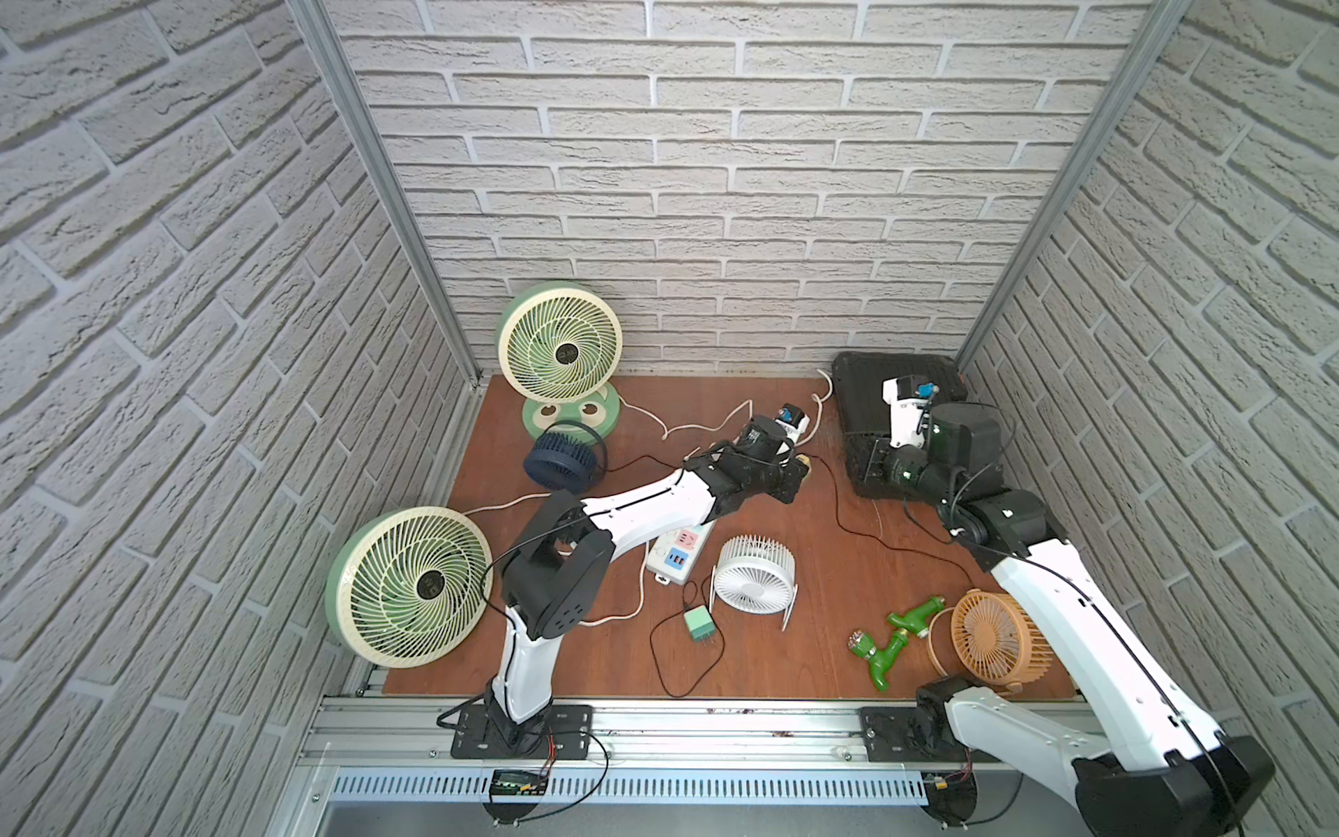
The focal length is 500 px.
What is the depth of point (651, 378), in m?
1.240
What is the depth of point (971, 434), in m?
0.518
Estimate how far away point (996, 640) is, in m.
0.753
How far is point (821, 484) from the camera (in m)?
0.844
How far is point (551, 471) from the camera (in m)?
0.939
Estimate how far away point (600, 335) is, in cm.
96.0
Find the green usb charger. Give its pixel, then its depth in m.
(699, 616), 0.850 m
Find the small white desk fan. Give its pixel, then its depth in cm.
(755, 573), 78.7 cm
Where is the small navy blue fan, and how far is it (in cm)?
(555, 462), 92.0 cm
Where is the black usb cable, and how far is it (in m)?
(683, 612), 0.849 m
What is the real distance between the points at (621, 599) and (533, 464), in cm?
30.1
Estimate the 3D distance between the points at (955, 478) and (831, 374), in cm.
68.1
